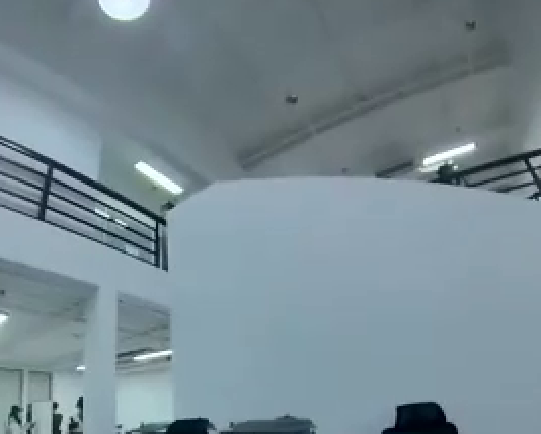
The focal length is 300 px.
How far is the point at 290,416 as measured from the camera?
200.5 cm

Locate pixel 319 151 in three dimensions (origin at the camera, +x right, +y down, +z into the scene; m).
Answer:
(0.977, -1.322, 6.688)

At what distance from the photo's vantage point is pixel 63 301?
304.6cm

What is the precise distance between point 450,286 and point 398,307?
38.2 cm

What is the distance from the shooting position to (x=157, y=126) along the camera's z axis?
4.733 m

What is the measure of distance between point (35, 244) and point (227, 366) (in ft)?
6.525

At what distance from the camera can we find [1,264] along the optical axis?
5.756ft

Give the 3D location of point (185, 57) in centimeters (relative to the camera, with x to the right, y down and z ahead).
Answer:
(-116.2, -256.2, 485.6)

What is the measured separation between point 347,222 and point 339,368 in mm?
1142

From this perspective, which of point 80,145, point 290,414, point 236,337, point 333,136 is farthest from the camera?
point 333,136

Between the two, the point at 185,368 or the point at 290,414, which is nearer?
the point at 290,414

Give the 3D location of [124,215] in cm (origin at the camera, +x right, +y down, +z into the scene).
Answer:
(-158.3, -8.9, 323.0)

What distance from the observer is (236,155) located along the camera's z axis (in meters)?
6.660

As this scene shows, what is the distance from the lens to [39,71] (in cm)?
309.9

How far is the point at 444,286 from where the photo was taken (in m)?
2.090

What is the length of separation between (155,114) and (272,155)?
2.482 metres

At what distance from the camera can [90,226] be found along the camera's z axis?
266.8 centimetres

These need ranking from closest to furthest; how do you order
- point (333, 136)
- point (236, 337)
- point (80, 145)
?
point (236, 337)
point (80, 145)
point (333, 136)

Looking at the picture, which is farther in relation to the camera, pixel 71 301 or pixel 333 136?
pixel 333 136

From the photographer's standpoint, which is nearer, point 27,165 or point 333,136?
point 27,165

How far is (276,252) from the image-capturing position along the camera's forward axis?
2781 millimetres

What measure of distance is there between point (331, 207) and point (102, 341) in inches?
89.18

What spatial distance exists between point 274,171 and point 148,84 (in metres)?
3.100
